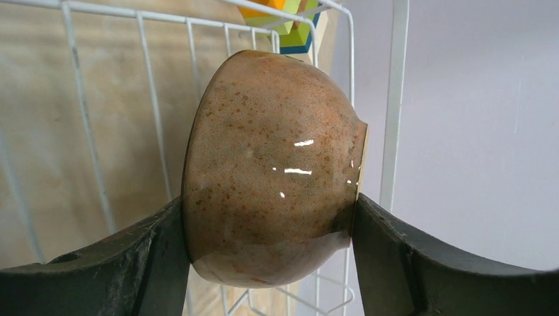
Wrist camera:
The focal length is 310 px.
Q1. please estimate depth for the spot at x=177, y=289
In inches, please.
A1. 4.5

Q2. Which object, the spot at x=371, y=247 or the spot at x=417, y=180, has more distance to the camera?
A2. spot at x=417, y=180

Q3. Please determine how far apart the spot at x=177, y=289 and the spot at x=371, y=247 are. In inches, please.
A3. 2.9

Q4. Which one is more in the foreground, the spot at x=287, y=4 or the spot at x=382, y=40?
A4. spot at x=287, y=4

Q5. Can you tell how far the spot at x=383, y=95 is from the camera in inches?
A5. 17.0

